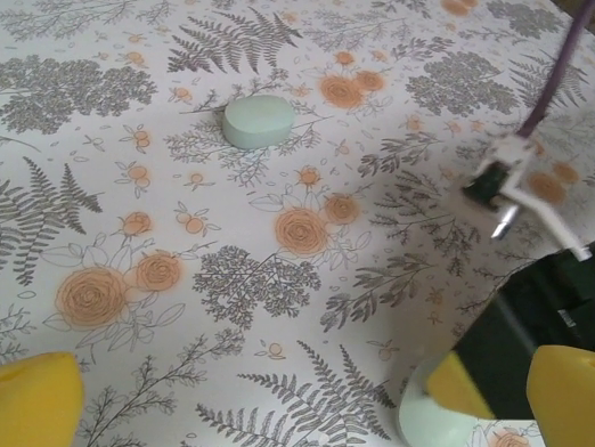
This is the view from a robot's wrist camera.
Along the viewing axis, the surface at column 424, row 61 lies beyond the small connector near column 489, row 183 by 26.4 centimeters.
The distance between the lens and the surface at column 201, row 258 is 30.2 centimeters.
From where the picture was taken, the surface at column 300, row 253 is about 32.3 centimeters away.
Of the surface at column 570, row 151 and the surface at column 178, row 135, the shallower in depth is the surface at column 178, row 135.
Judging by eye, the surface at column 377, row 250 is 34.1 centimeters from the camera.
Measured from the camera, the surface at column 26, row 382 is 7.6 centimeters away.
